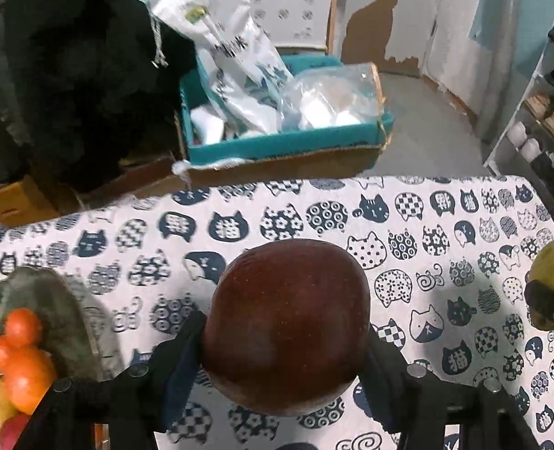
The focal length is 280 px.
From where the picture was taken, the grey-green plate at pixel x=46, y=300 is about 22 centimetres away.
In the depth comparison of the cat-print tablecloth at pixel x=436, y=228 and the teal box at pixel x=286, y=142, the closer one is the cat-print tablecloth.
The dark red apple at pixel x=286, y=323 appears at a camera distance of 8 centimetres.
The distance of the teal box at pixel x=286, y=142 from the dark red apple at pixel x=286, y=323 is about 36 centimetres.
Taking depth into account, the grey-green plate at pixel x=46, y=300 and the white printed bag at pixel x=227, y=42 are 44 centimetres apart.
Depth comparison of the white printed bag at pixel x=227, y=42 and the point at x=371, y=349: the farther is the white printed bag at pixel x=227, y=42.
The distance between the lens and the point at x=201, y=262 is 24 centimetres.
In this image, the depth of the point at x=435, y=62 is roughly 131 centimetres.
